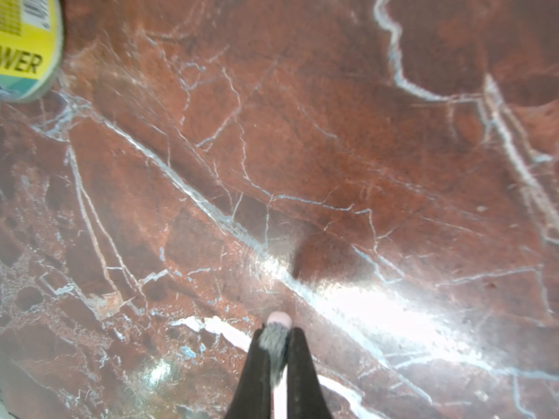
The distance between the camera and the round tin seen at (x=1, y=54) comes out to 4 inches.
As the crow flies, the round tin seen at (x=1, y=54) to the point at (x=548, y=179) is 9 inches.
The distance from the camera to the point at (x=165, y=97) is 4 inches.
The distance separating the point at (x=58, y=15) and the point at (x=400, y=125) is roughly 6 inches.
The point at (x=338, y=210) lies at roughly 4 inches from the camera.
